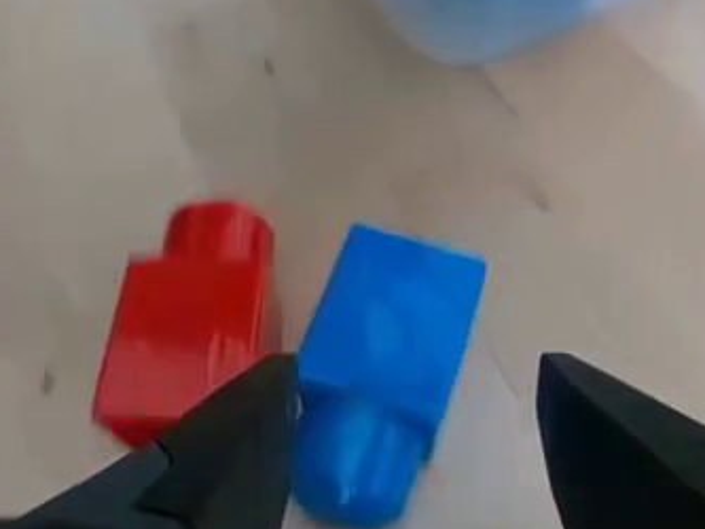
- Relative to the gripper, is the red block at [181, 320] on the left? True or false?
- True.
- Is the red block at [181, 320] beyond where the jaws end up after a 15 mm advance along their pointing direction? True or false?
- True.
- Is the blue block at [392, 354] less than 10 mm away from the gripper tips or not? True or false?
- False.
